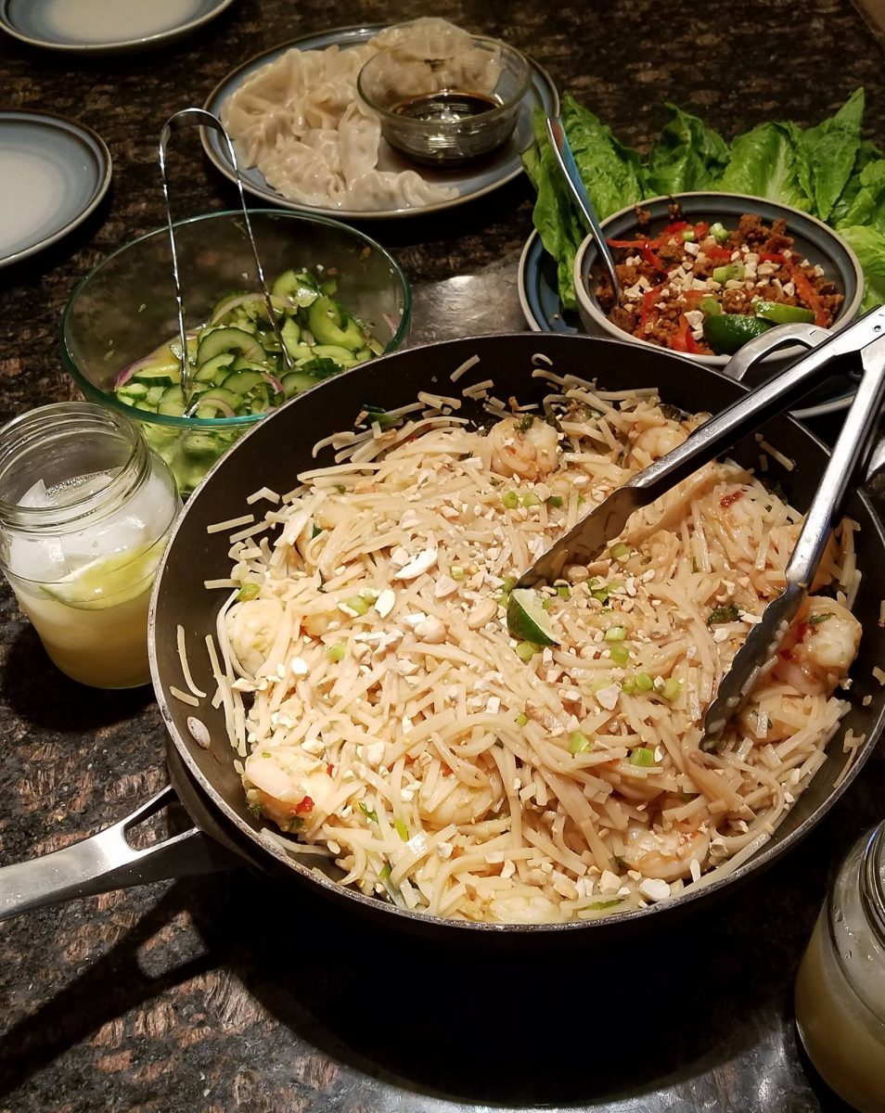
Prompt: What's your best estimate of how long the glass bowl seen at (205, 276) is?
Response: About 21.4 cm.

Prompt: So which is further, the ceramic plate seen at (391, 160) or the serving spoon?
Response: The ceramic plate.

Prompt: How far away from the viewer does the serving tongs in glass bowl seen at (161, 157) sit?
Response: About 73.2 cm.

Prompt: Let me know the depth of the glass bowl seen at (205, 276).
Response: About 83.4 cm.

